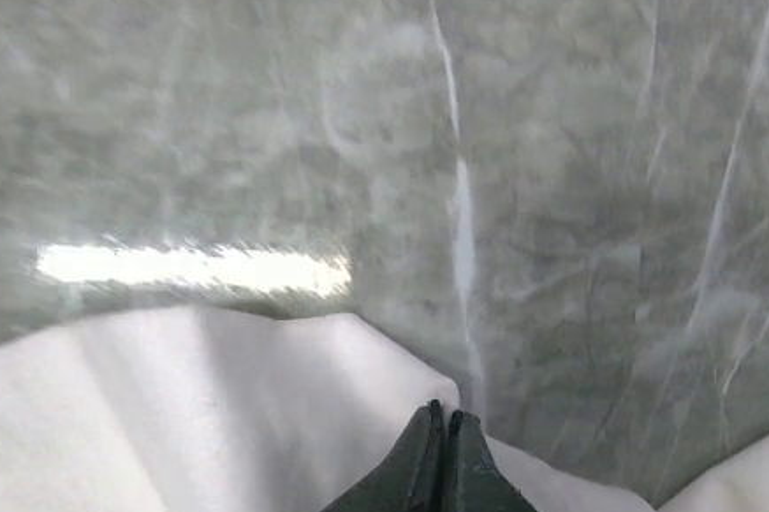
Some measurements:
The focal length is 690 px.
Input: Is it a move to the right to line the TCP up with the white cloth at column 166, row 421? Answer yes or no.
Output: No
